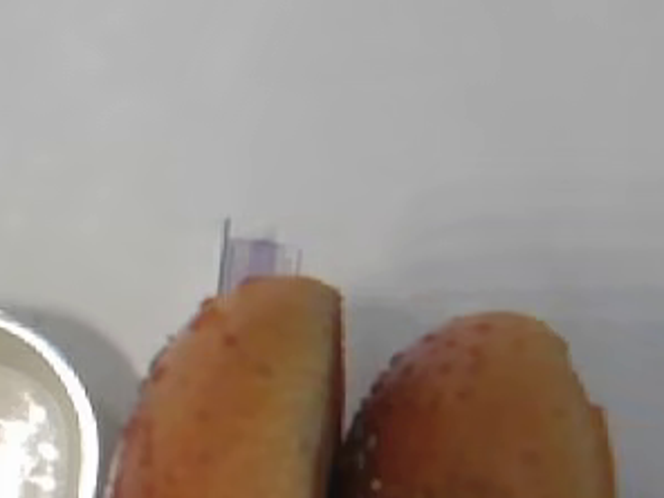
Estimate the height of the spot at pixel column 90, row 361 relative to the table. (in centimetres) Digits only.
0.0
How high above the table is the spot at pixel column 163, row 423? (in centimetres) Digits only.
10.0
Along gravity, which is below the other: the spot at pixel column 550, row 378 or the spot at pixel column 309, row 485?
spot at pixel column 550, row 378
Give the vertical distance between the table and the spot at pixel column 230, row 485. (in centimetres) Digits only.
11.0
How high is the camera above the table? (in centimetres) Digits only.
23.4
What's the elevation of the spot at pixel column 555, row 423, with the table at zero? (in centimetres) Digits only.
8.7
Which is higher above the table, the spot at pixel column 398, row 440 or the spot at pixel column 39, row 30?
spot at pixel column 398, row 440
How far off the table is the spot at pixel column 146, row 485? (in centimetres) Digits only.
10.3
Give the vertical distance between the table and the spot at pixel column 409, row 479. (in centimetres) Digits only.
8.2
